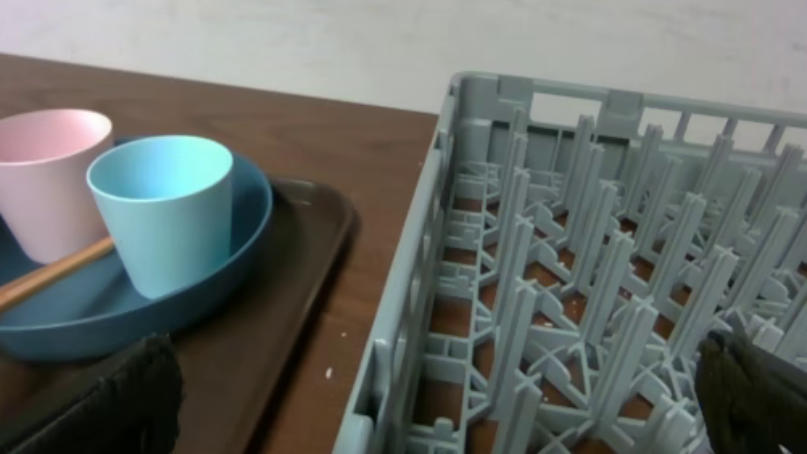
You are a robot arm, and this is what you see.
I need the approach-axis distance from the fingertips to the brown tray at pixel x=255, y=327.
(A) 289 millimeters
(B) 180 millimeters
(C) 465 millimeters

B

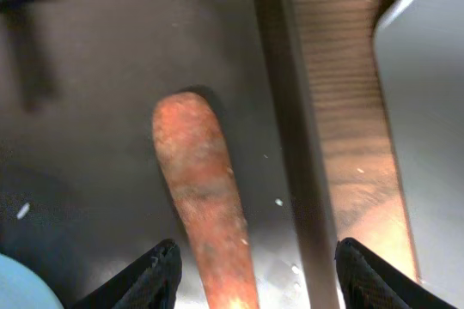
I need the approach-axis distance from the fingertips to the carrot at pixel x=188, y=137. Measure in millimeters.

27 millimeters

